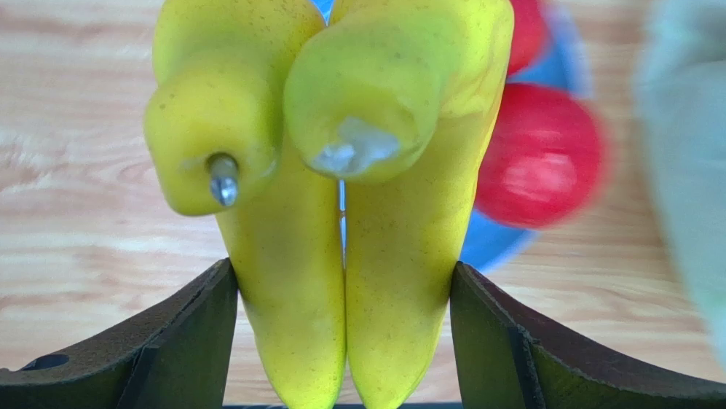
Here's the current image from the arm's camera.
What is the distance between the camera and the point at (427, 185)? Round it. Say it as you would aloud.
eleven centimetres
Of the point at (427, 248) and the point at (89, 111), which one is farther from the camera?
the point at (89, 111)
the depth at the point at (622, 290)? Round it. Say it as you would aloud.
thirty-four centimetres
what depth is the point at (260, 283) at
Round it. Say it as you would aloud.
thirteen centimetres
For this image, determine the depth of the point at (137, 224). Round it. Say it as you would aloud.
twenty-nine centimetres
